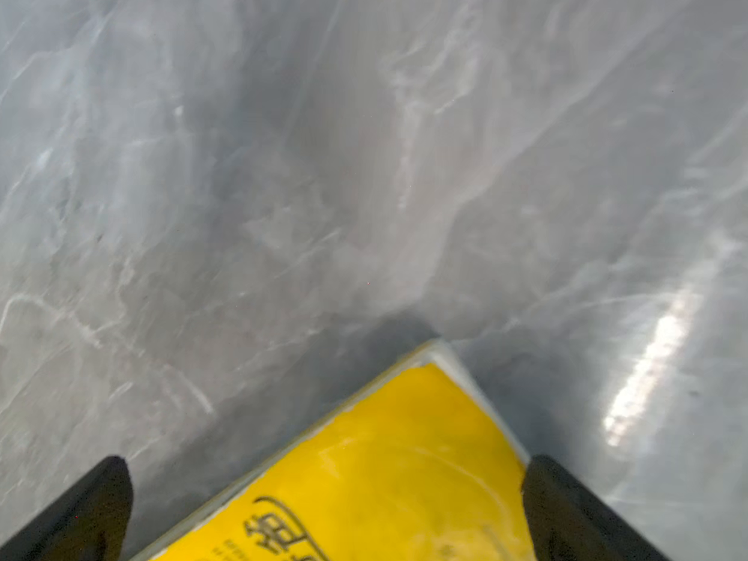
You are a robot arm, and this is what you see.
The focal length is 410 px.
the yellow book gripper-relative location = 0.015 m to the right / 0.024 m down / 0.005 m forward.
